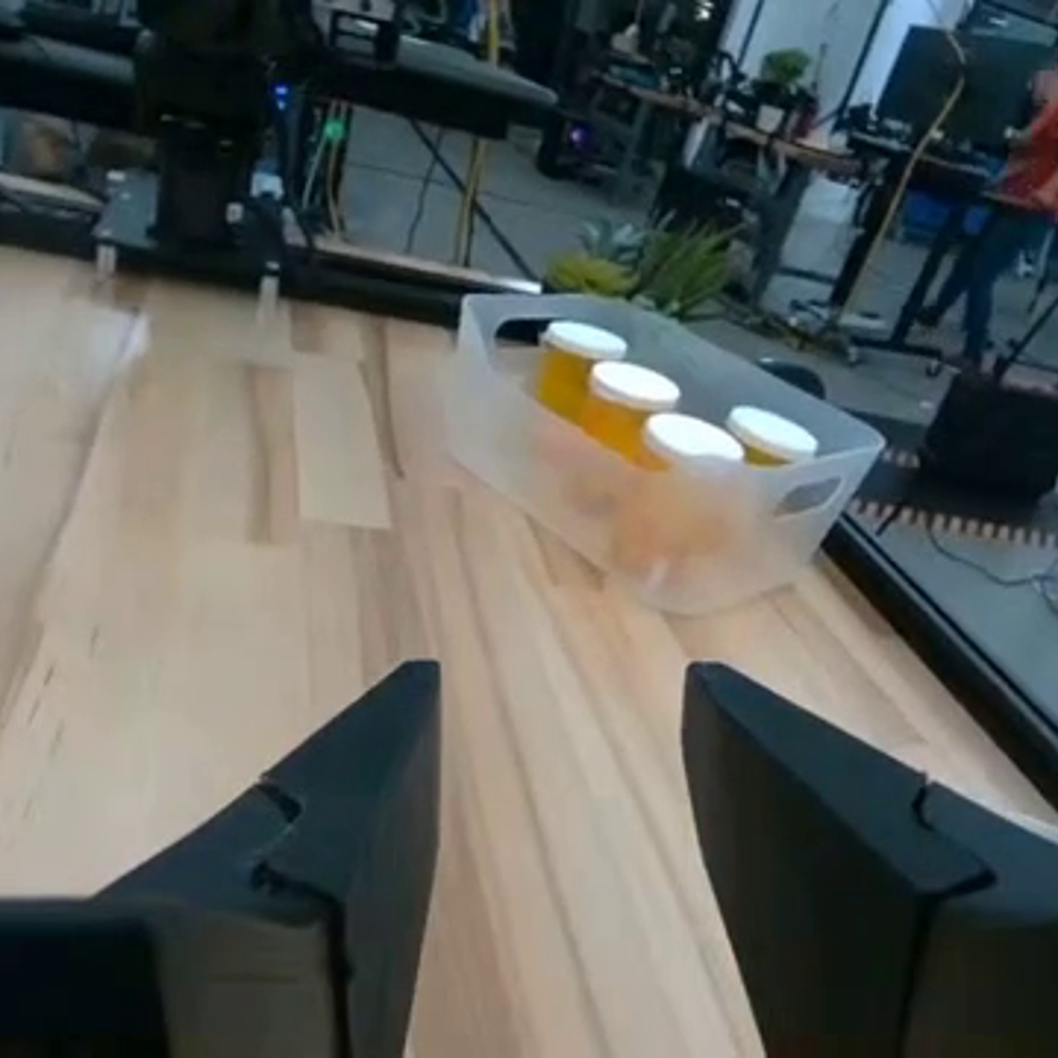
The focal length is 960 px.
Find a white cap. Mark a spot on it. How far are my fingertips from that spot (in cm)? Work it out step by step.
Where the fingertips would meet: at (581, 695), depth ≈ 10.9 cm
White cap: at (624, 383), depth ≈ 47.4 cm
Forward = object depth − fingertip depth = 47.4 − 10.9 = 36.5 cm
Right of the fingertips ≈ 5.7 cm
Down from the fingertips ≈ -9.2 cm
Total distance = √(forward² + right² + down²) = √(36.5² + 5.7² + (-9.2)²) = 38.1 cm
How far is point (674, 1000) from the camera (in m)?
0.256
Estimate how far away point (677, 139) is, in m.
4.421
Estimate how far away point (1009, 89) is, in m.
3.860
